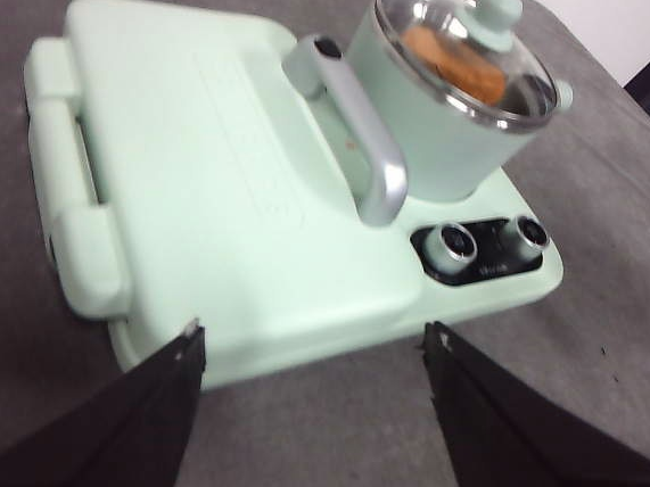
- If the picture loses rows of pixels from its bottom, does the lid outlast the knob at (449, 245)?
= yes
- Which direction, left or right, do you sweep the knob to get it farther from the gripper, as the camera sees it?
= right
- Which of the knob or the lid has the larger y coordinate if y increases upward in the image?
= the lid
